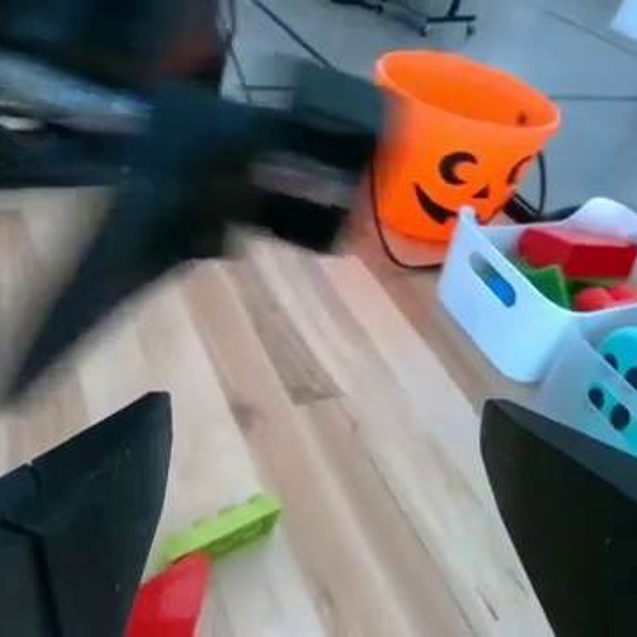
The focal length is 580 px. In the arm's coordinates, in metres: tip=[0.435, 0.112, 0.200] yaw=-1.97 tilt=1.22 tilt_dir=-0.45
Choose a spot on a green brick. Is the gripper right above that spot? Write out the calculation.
Green brick: at (218, 524)
Going straight down, the gripper lands: below the image
Error right in the image: about -0.011 m
Error up in the image: about 0.083 m
Image right, in the arm's axes = (cos(yaw), sin(yaw)) = (cos(-1.97), sin(-1.97)) = (-0.389, -0.921)
Image up, in the arm's axes = (-sin(yaw), cos(yaw)) = (0.921, -0.389)
Move = error right * image right + error up * image up = -0.011 * (-0.389, -0.921) + 0.083 * (0.921, -0.389) = (0.081, -0.022) m
Goal = tip + move = (0.435, 0.112) + (0.081, -0.022) = (0.516, 0.090) m
Length of the move = sqrt(0.081^2 + (-0.022)^2) = 0.084 m
Lined up (within 0.02 m)? 0.084 >= 0.02, so no
